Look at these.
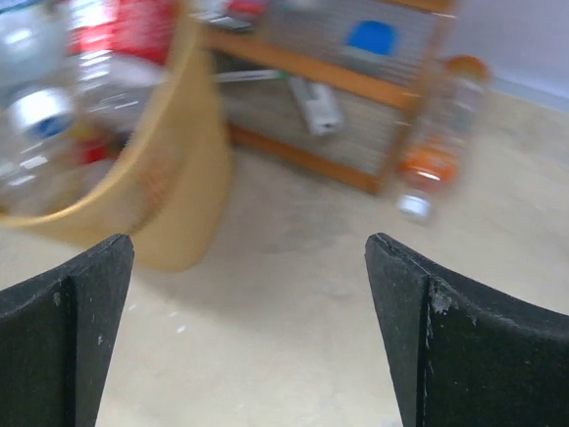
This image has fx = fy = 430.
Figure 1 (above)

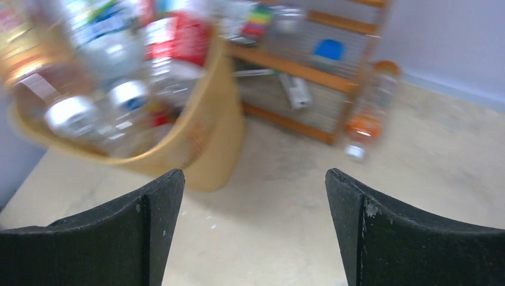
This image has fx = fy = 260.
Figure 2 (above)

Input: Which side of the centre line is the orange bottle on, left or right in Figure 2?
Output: right
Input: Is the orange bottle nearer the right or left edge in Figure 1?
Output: right
